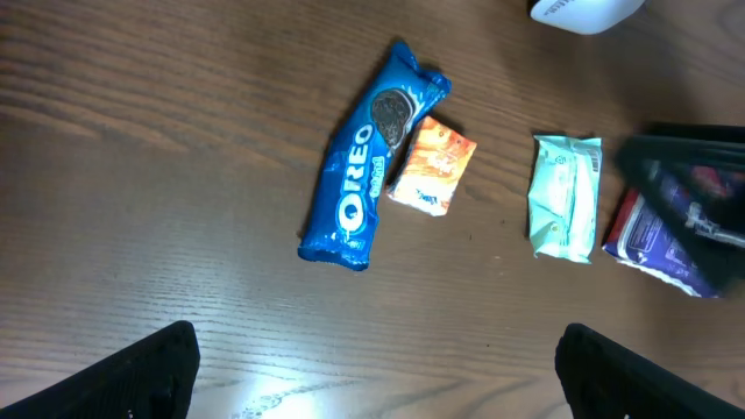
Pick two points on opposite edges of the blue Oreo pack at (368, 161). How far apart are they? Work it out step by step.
True size ≈ 18.5 cm
Opposite edges: (323, 261), (416, 60)
Size in pixels = √((416 − 323)² + (261 − 60)²) = 221 px
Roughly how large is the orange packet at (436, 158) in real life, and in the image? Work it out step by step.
True size ≈ 7.1 cm
Opposite edges: (414, 206), (451, 129)
Size in pixels = √((451 − 414)² + (206 − 129)²) = 85 px
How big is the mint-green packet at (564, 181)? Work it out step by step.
True size ≈ 11.6 cm
Opposite edges: (558, 256), (568, 137)
Size in pixels = √((568 − 558)² + (256 − 137)²) = 119 px
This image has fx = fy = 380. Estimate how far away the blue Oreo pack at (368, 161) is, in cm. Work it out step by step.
Distance from the camera = focal length × true size ÷ size in pixels = 380 × 18.5 ÷ 221 = 31.8 cm
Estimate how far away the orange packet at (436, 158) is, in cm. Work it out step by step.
Distance from the camera = focal length × true size ÷ size in pixels = 380 × 7.1 ÷ 85 = 31.7 cm
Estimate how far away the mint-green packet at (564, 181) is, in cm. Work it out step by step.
Distance from the camera = focal length × true size ÷ size in pixels = 380 × 11.6 ÷ 119 = 37.0 cm
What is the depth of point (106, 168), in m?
0.277
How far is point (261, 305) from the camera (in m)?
0.317
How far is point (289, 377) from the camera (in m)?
0.329
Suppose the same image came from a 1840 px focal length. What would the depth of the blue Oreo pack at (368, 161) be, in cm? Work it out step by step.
Distance from the camera = focal length × true size ÷ size in pixels = 1840 × 18.5 ÷ 221 = 154.0 cm
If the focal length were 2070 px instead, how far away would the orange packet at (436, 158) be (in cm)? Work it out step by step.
Distance from the camera = focal length × true size ÷ size in pixels = 2070 × 7.1 ÷ 85 = 172.9 cm
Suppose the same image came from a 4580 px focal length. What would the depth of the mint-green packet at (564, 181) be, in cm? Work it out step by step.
Distance from the camera = focal length × true size ÷ size in pixels = 4580 × 11.6 ÷ 119 = 446.5 cm
